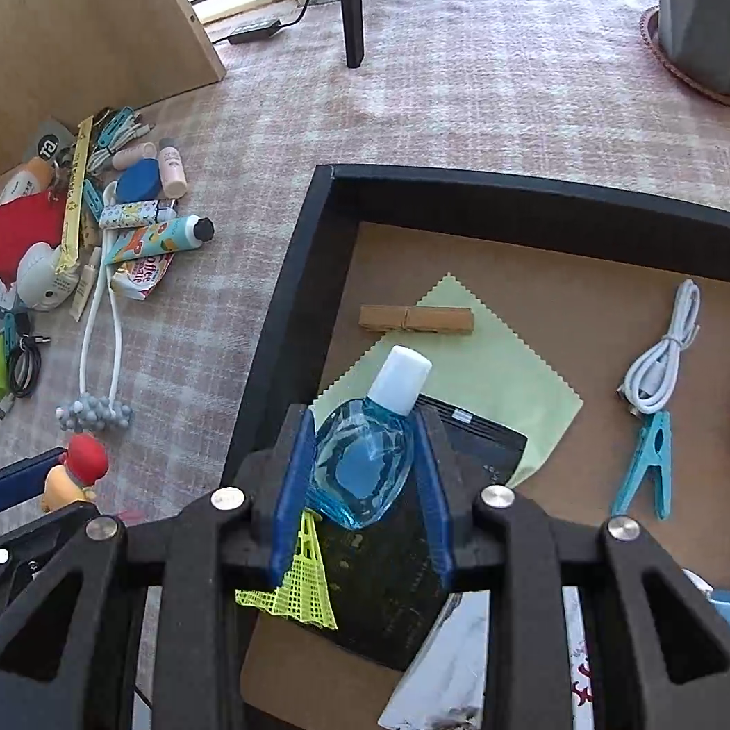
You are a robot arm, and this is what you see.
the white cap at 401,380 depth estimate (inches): 4.7
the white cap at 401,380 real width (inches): 0.5
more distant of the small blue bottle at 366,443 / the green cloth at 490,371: green cloth
